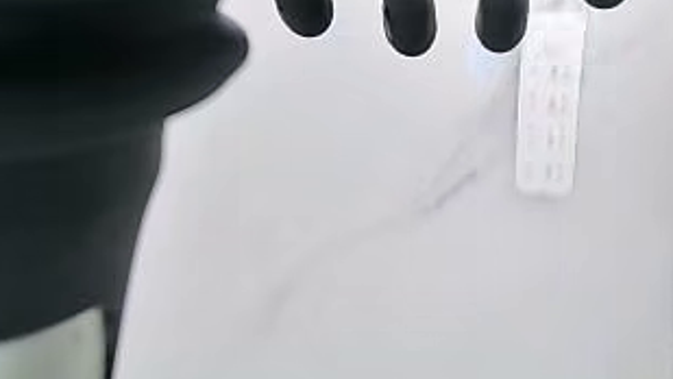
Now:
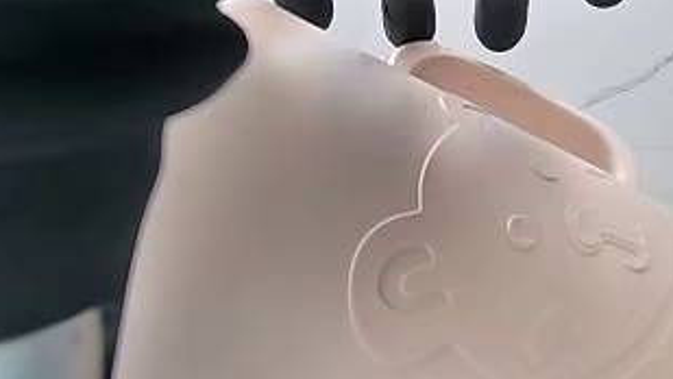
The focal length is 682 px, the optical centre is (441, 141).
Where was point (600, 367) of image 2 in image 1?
out of view
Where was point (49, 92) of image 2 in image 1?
on the gripper
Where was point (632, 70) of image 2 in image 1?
out of view
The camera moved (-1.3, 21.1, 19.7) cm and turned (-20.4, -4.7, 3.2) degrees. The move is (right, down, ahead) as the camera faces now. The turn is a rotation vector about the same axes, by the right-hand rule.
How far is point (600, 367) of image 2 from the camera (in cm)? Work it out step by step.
Same point in image 1: out of view, so can't triangulate
Estimated depth ~ 9.7 cm
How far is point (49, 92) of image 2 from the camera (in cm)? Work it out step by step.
Same point in image 1: it moves with the camera, so can't triangulate
Estimated depth ~ 5.0 cm
